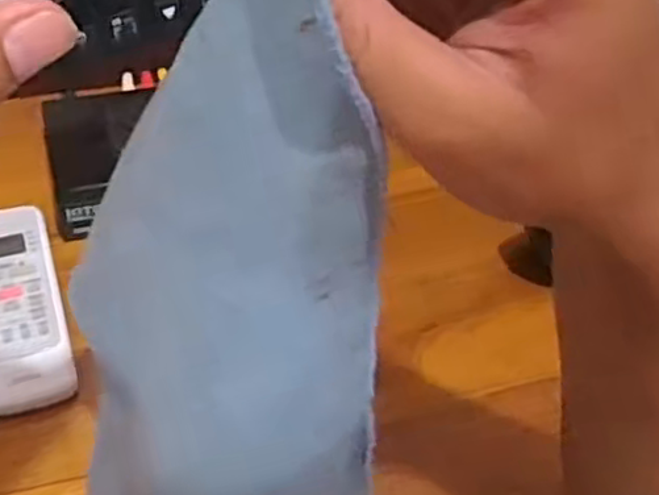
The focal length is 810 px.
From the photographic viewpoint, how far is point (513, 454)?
0.479 meters

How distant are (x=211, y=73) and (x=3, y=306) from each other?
11.96 inches

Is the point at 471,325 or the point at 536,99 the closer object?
the point at 536,99

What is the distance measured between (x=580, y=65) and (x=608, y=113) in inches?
0.64

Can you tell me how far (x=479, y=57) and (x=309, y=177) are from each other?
0.164 feet

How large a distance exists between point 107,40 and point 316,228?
0.238ft

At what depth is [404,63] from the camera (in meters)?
0.181

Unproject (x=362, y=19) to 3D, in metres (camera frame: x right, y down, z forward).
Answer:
(0.007, -0.050, 0.179)

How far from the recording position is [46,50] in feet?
0.518

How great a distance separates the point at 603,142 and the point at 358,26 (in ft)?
0.211

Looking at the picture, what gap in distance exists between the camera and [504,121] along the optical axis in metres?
0.185

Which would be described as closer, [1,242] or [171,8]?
[171,8]

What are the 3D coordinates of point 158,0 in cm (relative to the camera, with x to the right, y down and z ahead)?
(-3.9, -5.6, 18.0)

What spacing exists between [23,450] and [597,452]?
0.282m

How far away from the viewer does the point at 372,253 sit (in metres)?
0.237

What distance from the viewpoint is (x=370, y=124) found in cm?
19.1

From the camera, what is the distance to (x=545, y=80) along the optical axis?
0.185m

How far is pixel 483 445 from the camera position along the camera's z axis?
483 millimetres

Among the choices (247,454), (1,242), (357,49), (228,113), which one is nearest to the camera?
(357,49)

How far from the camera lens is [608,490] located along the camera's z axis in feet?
1.058

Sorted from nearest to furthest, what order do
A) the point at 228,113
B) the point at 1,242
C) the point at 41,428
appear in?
1. the point at 228,113
2. the point at 41,428
3. the point at 1,242

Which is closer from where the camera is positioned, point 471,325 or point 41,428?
point 41,428

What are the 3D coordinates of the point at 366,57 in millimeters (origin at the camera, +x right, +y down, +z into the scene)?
(8, -42, 179)
